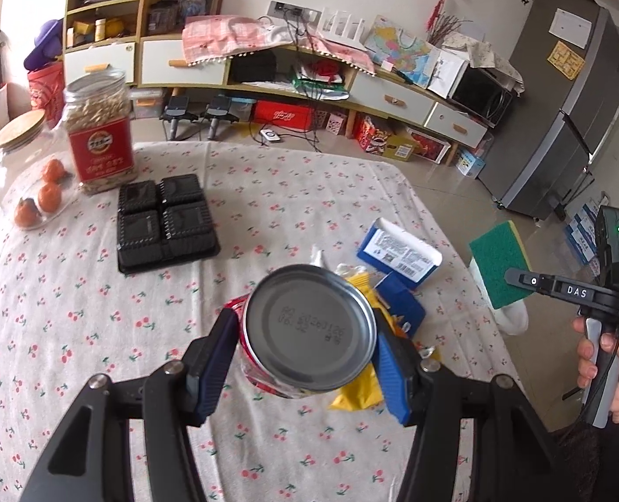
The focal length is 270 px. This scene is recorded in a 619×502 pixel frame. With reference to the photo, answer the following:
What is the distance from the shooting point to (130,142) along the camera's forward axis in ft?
0.876

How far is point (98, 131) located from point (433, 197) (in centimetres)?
129.3

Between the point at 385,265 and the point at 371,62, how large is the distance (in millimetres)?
1088

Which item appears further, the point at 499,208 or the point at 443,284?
the point at 499,208

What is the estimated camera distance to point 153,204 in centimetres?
25.1

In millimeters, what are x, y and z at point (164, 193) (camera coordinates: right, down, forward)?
(-160, -63, 263)

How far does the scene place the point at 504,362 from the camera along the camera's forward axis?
298 millimetres

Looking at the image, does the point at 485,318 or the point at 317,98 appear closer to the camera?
the point at 485,318

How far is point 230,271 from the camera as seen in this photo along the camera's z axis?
10.73 inches

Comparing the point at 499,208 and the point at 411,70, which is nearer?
the point at 411,70

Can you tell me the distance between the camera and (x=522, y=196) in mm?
1338

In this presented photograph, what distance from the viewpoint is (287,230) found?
0.334 meters

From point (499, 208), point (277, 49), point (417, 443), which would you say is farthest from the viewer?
point (499, 208)

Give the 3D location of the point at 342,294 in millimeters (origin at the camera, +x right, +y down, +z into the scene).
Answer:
(13, 17, 106)

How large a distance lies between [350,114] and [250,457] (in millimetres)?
1345

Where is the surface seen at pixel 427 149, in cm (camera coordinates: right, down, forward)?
(71.0, -60.5, 142.4)

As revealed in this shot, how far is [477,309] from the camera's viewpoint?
34.9 centimetres

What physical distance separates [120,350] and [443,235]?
492mm

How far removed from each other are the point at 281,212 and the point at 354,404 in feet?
0.811

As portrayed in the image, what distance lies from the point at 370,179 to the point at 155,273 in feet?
1.231

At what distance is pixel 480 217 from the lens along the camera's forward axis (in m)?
1.246

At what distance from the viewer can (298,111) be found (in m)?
1.147

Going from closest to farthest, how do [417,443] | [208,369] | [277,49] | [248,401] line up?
[417,443]
[208,369]
[248,401]
[277,49]
